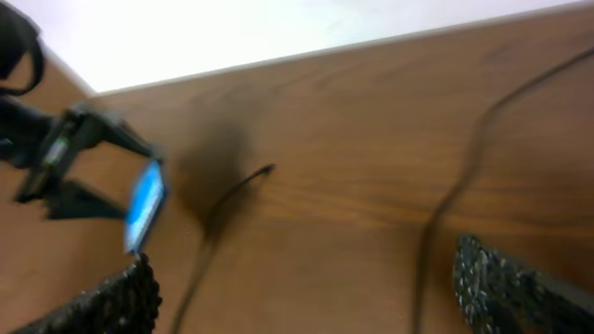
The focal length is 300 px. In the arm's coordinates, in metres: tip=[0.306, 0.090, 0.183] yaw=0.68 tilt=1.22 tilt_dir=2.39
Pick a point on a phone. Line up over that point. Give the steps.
Phone: at (144, 206)
Spot straight below the gripper: below the image
Error right in the image ~ -0.167 m
Error up in the image ~ 0.116 m
Image right, in the arm's axes = (cos(yaw), sin(yaw)) = (cos(0.68), sin(0.68)) = (0.778, 0.629)
Image up, in the arm's axes = (-sin(yaw), cos(yaw)) = (-0.629, 0.778)
Move = error right * image right + error up * image up = -0.167 * (0.778, 0.629) + 0.116 * (-0.629, 0.778) = (-0.203, -0.015) m
Target = tip + move = (0.306, 0.090) + (-0.203, -0.015) = (0.103, 0.075) m
Length of the move = sqrt((-0.203)**2 + (-0.015)**2) = 0.204 m
Lined up before moving (within 0.02 m)? 0.204 >= 0.02, so no
